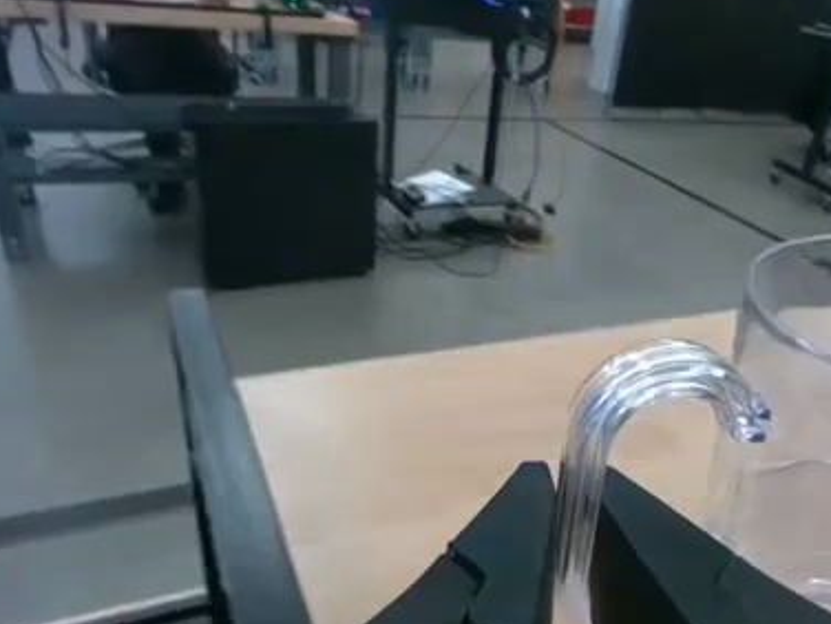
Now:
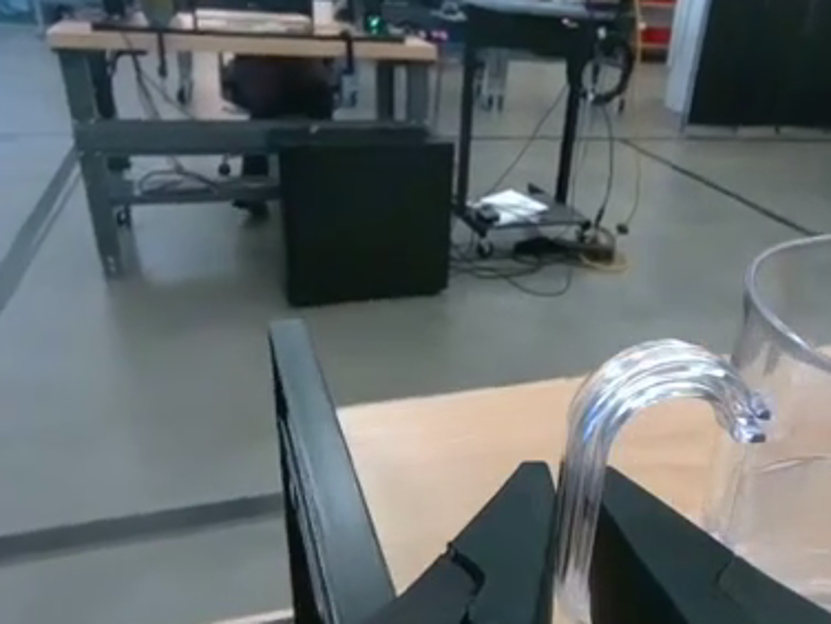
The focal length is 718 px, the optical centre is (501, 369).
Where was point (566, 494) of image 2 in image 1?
on the gripper
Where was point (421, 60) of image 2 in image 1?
[341, 37]
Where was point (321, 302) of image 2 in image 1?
[242, 284]
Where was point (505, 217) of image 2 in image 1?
[431, 198]
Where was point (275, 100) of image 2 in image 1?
[189, 75]
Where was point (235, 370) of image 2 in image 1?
[153, 357]
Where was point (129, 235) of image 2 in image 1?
[33, 216]
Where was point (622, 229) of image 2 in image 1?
[548, 209]
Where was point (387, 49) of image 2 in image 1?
[307, 24]
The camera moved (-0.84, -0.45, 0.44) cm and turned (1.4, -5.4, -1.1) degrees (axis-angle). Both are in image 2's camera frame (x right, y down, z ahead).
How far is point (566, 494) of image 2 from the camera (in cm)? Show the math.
Match in image 1: it moves with the camera, so can't triangulate
Depth ≈ 9.9 cm
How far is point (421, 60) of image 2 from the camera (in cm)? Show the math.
Match in image 1: (341, 37)
Lens distortion: small
Without the rotation = (341, 37) rotated by (-1.4, 5.4, 1.1) degrees = (418, 61)
Shift in x = 418 − 421 = -3 px, too small to triangulate
Depth ≈ 219.6 cm
